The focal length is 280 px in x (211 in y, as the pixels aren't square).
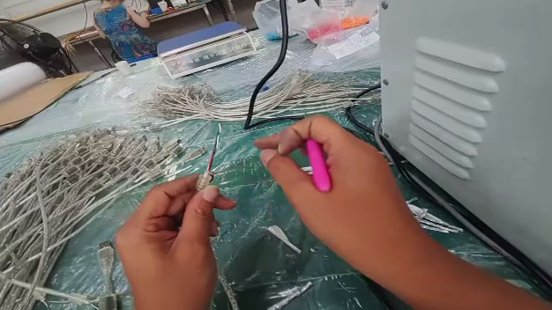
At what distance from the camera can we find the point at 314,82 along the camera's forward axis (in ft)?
1.85

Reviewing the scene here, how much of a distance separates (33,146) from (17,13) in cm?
353.7

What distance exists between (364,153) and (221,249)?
0.709ft

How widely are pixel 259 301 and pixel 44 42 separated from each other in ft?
5.36

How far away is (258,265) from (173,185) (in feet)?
0.50

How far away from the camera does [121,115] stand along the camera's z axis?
26.13 inches

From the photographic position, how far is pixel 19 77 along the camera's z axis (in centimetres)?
92.2

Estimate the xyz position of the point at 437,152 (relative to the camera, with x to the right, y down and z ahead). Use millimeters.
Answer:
(143, -6, 292)

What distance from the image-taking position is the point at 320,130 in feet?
0.64

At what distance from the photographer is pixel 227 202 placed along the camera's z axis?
0.757 ft

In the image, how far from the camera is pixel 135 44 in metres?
2.19

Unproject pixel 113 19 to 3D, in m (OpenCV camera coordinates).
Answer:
(-1.345, -1.489, 1.943)

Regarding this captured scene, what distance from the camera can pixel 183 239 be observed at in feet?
0.62

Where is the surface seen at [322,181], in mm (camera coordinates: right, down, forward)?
(25, 20, 177)

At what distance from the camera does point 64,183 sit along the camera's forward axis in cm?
40.1

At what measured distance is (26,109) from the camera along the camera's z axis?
809mm
